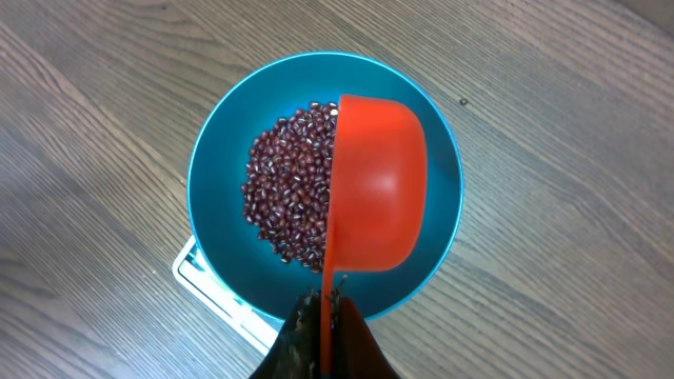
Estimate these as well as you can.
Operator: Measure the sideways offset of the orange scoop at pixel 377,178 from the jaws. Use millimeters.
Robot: Just about 12 millimeters to the right.
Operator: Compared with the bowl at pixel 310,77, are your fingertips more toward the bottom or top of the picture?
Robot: The fingertips are closer to the bottom edge than the bowl at pixel 310,77.
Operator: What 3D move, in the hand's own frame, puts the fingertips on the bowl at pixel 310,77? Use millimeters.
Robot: Shift 17 millimeters to the left, 43 millimeters up and 169 millimeters forward.
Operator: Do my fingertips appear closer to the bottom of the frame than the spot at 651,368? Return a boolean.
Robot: False.
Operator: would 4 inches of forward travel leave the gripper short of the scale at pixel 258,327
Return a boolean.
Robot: true
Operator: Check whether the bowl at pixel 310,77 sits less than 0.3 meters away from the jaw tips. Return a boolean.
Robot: true
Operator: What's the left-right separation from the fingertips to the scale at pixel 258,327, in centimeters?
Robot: From here, 6.4 centimeters to the left.
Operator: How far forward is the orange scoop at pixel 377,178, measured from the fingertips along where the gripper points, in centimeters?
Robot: Around 1.8 centimeters forward.
